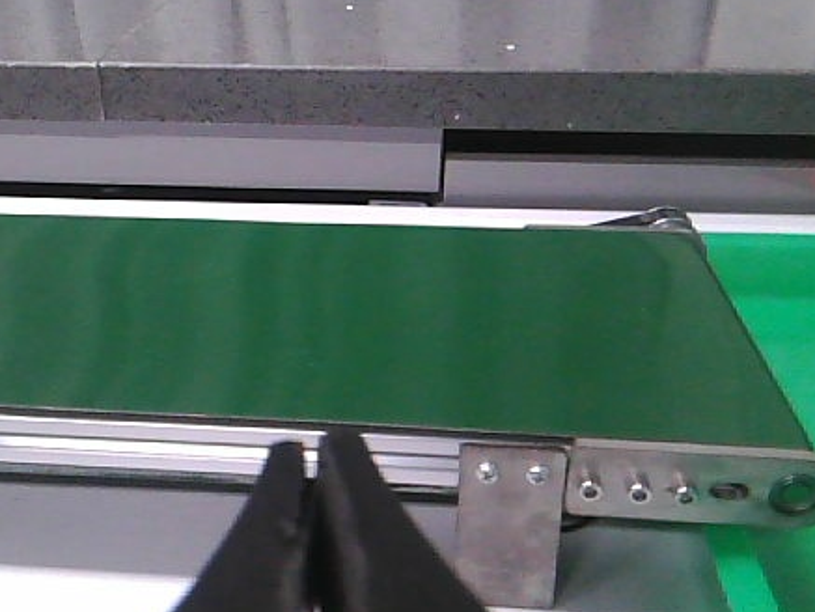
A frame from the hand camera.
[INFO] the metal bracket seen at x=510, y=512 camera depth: 11.5 in
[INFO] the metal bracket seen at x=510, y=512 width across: 1.3 in
